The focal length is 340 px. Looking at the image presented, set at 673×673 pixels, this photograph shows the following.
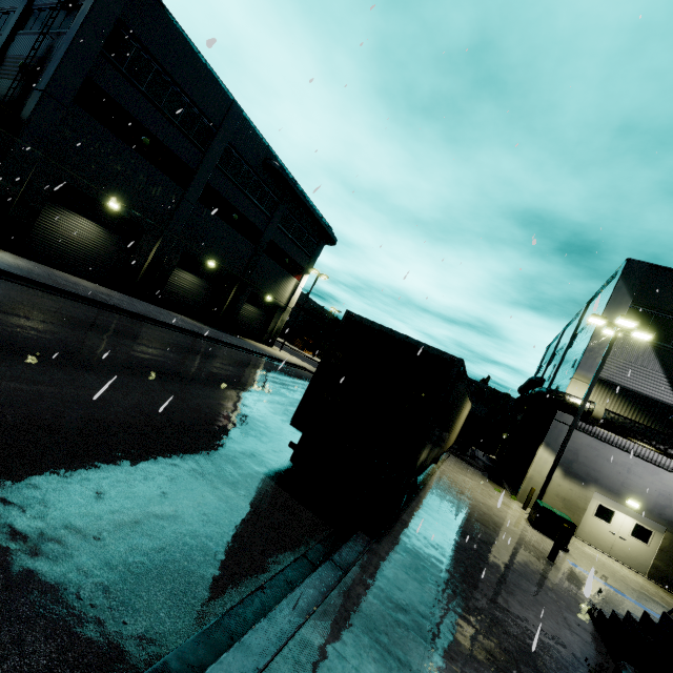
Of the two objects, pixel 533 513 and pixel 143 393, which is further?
pixel 533 513

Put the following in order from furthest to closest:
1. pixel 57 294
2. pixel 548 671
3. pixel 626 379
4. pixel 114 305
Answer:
pixel 626 379
pixel 114 305
pixel 57 294
pixel 548 671

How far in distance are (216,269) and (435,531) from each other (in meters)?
24.6

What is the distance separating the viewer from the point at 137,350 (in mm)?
11805

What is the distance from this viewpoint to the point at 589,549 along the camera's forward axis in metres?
15.9

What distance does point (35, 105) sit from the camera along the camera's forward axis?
598 inches

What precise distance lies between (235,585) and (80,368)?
665 cm

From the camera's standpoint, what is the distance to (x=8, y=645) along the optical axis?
2.55 m

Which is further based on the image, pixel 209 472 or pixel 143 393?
pixel 143 393

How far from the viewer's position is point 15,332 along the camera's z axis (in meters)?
8.20

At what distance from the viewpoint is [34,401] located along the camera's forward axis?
5.80 meters

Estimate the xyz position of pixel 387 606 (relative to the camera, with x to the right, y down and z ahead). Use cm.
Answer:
(71, 374, 467)

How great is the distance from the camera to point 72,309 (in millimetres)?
12875

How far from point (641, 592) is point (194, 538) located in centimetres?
1749

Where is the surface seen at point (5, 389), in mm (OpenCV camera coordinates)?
(-5628, 904, 5727)

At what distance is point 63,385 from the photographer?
6844mm

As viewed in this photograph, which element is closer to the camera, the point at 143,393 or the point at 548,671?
the point at 548,671

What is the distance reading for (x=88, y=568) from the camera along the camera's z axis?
3426 mm

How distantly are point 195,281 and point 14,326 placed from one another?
18483 millimetres

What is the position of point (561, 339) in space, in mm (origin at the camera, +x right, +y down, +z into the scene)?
(22163, 260, 33219)

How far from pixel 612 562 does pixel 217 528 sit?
19.8 meters

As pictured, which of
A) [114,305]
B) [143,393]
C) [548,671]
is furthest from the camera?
[114,305]

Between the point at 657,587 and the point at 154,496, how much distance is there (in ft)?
72.0
